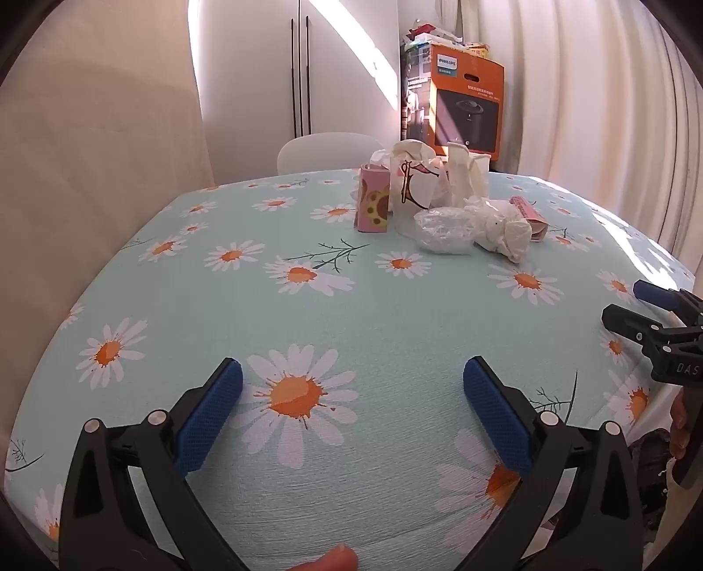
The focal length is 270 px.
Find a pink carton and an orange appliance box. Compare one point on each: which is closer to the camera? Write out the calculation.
Pink carton: pixel (374, 179), depth ≈ 22.0 cm
Orange appliance box: pixel (452, 99), depth ≈ 91.1 cm
Compare the depths: 22.0 < 91.1
Closer to the camera: pink carton
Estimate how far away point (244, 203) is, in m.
0.358
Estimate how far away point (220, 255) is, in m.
0.222
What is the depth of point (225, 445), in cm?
8.8
